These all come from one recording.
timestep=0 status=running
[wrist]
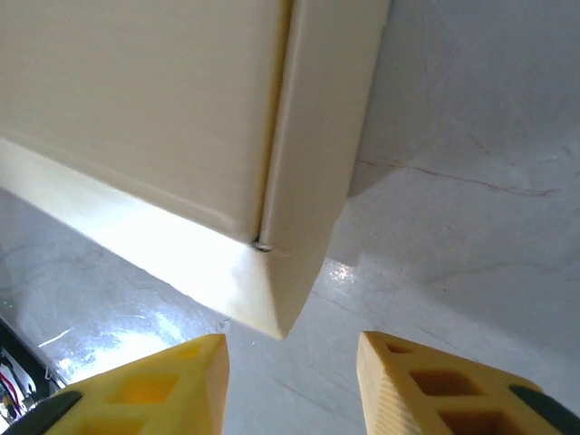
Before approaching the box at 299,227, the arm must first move 2 mm to the right and 35 mm up.
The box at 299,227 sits 82 mm from the camera.
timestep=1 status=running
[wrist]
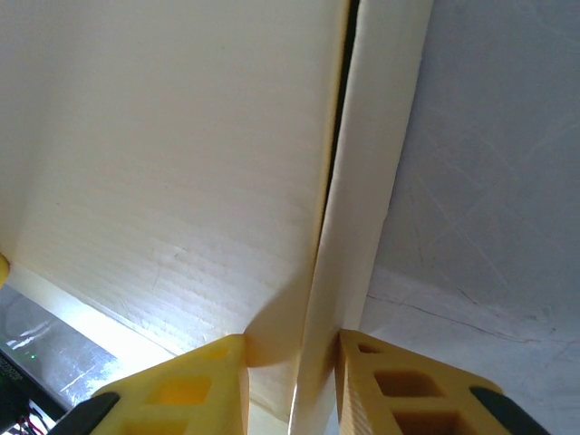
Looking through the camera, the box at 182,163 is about 103 mm away.
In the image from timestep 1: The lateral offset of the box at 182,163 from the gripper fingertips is 32 mm to the left.
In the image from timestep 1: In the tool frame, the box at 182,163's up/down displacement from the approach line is 41 mm up.
